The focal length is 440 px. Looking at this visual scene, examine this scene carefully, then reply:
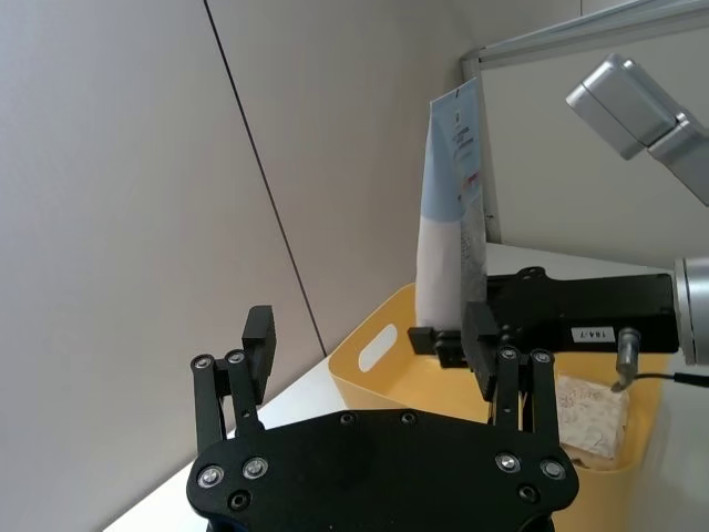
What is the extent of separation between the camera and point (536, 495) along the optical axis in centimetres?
10.6

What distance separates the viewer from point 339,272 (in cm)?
70.2

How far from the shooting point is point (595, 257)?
30.97 inches

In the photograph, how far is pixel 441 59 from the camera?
77.1 centimetres

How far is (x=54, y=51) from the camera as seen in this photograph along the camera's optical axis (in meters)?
0.372

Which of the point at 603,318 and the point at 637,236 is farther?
the point at 637,236

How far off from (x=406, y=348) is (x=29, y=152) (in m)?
0.470

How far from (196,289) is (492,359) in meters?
0.433

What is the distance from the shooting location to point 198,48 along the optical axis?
46.0 centimetres

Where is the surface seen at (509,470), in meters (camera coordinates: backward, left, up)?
(-0.110, -0.040, -0.052)

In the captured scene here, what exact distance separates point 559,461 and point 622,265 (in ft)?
2.465

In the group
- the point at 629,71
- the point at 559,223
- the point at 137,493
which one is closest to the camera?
the point at 629,71

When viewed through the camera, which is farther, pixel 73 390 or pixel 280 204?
pixel 280 204

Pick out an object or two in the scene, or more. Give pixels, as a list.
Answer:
- tube (451, 211)

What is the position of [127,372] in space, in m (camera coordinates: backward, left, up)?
(-0.474, 0.247, -0.116)

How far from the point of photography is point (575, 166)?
28.76 inches

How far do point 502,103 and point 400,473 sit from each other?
783 mm

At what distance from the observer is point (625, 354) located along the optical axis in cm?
22.4
